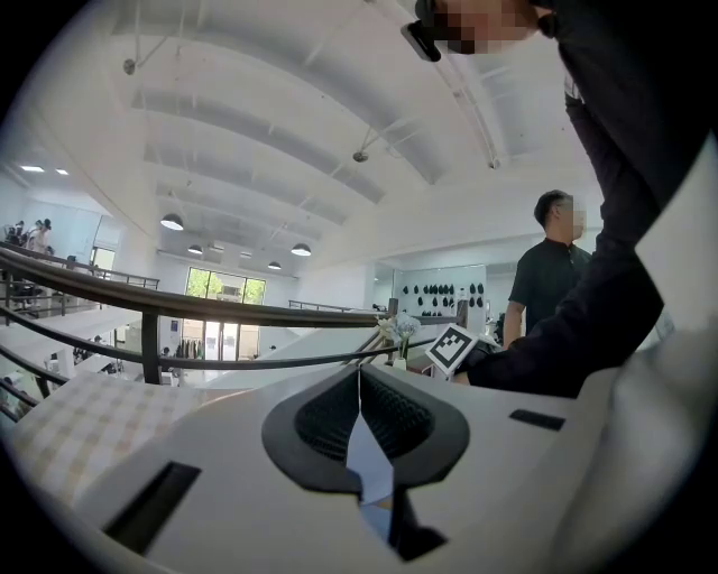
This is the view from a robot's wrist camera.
- The spot at <252, 294> or the spot at <305, 141>, which one's closer? Tell me briefly.
- The spot at <305, 141>, it seems.
- how far is the spot at <314, 344> from the spot at <252, 294> in real life
Tell me briefly.
- Approximately 5.77 meters.
- Depth estimate for the spot at <351, 299>, please. Tell me briefly.
- Looks like 4.58 meters.
